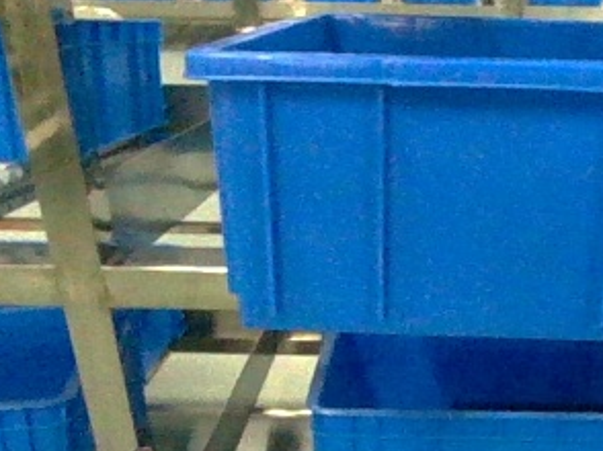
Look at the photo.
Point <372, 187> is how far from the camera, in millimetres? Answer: Somewhere near 480 millimetres.
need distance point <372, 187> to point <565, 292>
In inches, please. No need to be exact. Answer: Just about 5 inches.
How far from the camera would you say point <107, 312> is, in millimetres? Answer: About 722 millimetres from the camera.
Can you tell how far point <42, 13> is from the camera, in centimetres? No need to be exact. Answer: Its depth is about 61 centimetres.
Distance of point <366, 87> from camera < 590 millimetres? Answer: yes
